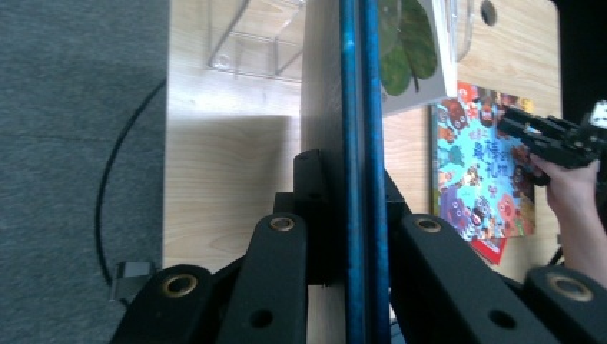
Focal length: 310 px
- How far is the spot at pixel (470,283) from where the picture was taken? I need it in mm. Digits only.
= 56
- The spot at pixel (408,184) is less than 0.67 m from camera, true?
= Yes.
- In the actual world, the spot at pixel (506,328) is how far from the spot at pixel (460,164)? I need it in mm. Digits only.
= 498
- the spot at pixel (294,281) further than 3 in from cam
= No.
